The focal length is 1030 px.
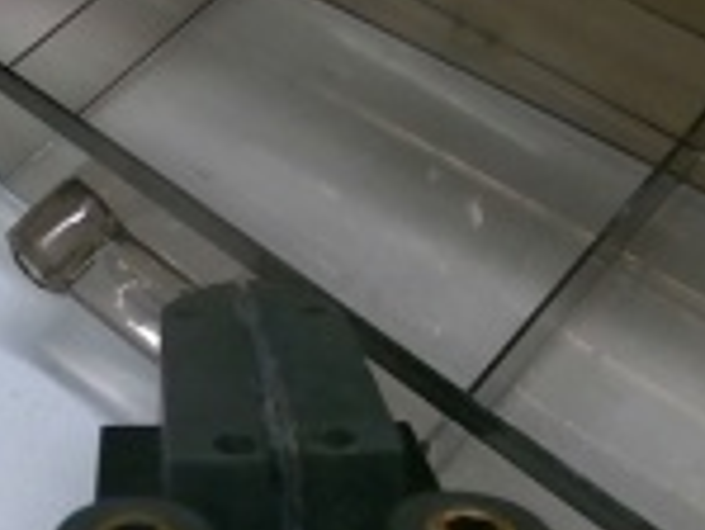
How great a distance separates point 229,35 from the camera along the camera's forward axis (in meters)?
0.163

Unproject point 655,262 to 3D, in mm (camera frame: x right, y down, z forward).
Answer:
(39, 0, 145)

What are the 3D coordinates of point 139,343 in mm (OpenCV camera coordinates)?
(-26, 10, 123)

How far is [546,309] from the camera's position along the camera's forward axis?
140mm

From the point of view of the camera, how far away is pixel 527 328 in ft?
0.452

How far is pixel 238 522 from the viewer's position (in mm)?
71

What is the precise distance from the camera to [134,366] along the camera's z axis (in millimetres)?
126

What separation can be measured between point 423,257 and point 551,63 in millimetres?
40

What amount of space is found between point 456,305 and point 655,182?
3.4 centimetres

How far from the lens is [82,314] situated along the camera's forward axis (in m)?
0.133

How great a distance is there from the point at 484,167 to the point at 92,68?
0.061 meters

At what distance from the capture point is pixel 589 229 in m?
0.148

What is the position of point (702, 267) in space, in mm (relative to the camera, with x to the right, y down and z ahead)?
(44, 1, 145)

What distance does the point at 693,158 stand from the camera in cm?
15.4

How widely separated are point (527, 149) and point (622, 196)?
0.014 m

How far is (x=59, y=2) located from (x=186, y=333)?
9.7 centimetres

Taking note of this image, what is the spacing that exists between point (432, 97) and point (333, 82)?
15mm

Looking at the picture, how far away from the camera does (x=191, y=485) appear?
0.071 m
